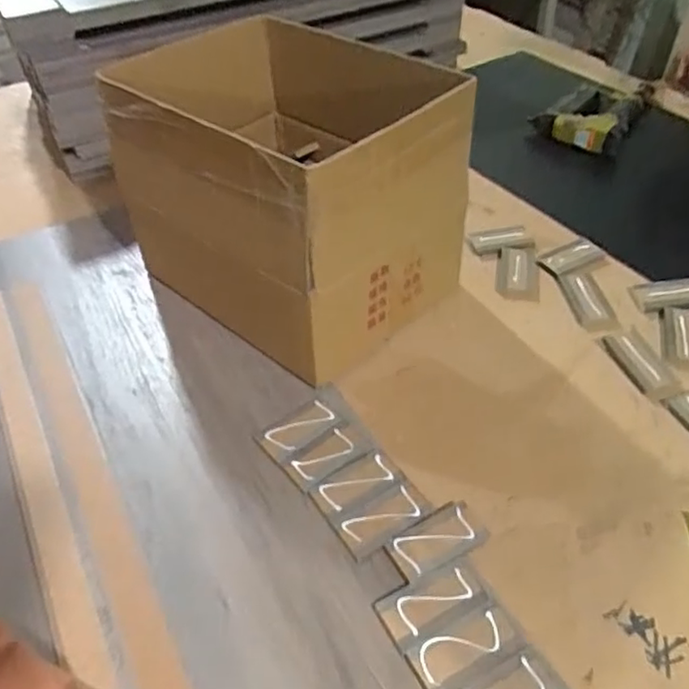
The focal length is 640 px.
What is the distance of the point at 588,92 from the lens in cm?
108.5

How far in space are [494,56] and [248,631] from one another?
1134 millimetres

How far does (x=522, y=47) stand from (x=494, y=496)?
3.199 ft

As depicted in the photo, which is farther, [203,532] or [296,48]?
[296,48]

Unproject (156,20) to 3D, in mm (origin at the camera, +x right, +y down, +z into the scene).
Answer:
(-269, -462, 910)

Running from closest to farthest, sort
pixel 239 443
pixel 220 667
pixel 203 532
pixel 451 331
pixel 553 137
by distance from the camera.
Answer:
1. pixel 220 667
2. pixel 203 532
3. pixel 239 443
4. pixel 451 331
5. pixel 553 137

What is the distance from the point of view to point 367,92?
0.745m

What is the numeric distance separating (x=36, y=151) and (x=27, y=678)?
0.931 meters

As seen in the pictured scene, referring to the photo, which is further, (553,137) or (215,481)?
(553,137)

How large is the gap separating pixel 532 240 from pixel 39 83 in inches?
28.29

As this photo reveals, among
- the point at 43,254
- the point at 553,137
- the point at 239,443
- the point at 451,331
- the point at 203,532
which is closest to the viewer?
the point at 203,532

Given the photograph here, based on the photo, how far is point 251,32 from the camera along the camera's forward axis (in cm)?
73.5

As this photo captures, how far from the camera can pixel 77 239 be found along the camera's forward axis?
862 mm

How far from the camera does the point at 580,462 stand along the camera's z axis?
594mm

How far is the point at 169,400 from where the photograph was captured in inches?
25.86

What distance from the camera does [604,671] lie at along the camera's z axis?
0.467m

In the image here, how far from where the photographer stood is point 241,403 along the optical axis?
65.2 cm

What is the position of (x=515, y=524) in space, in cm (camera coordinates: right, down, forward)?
(14.7, 15.4, 55.3)

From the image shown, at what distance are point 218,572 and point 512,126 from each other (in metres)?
0.849

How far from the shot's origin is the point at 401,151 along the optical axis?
56.8 cm

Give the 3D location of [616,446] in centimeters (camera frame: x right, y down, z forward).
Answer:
(25.6, 9.6, 60.4)

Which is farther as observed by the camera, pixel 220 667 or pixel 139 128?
pixel 139 128

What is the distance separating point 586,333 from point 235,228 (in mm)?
404
